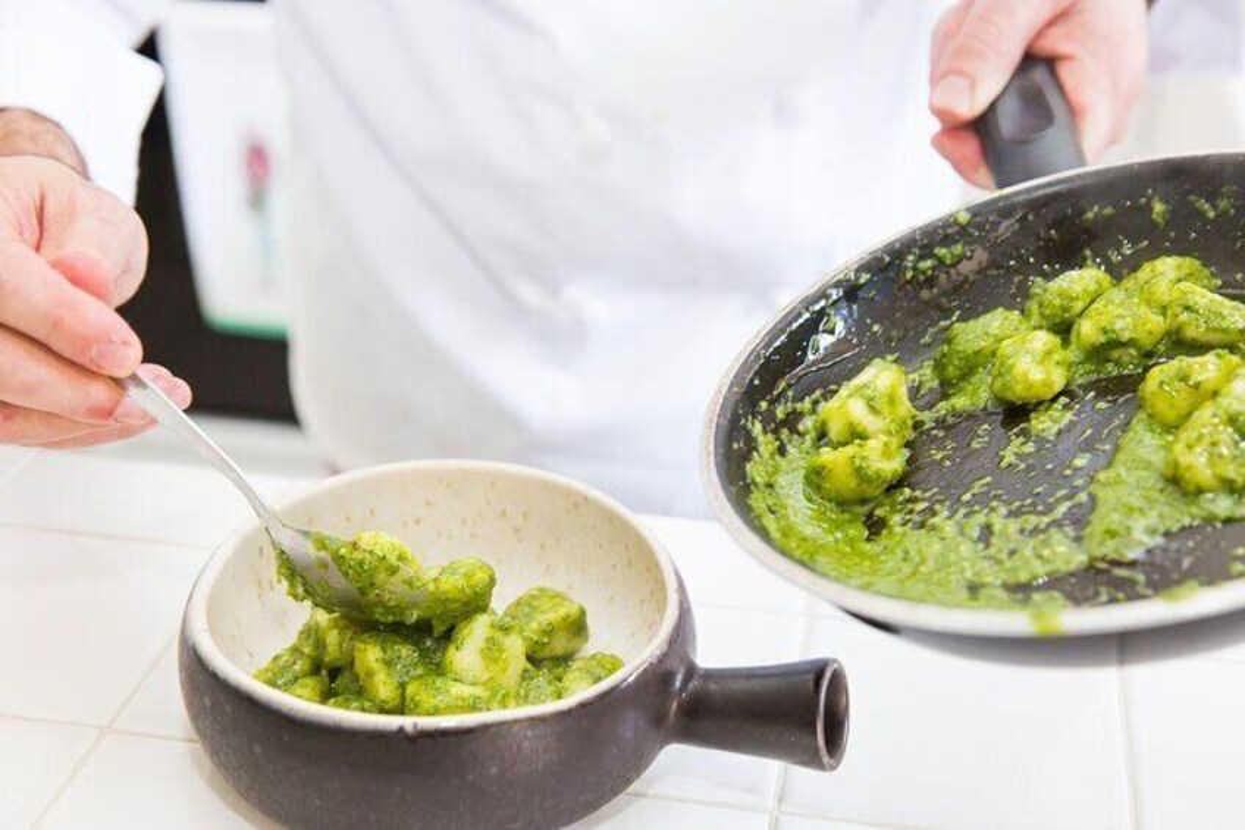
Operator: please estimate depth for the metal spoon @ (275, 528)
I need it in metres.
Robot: 0.760 m or so.
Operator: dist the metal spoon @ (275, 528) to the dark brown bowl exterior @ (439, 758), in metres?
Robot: roughly 0.127 m
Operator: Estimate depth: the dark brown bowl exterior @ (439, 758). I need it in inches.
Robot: The depth is 26.5 in.
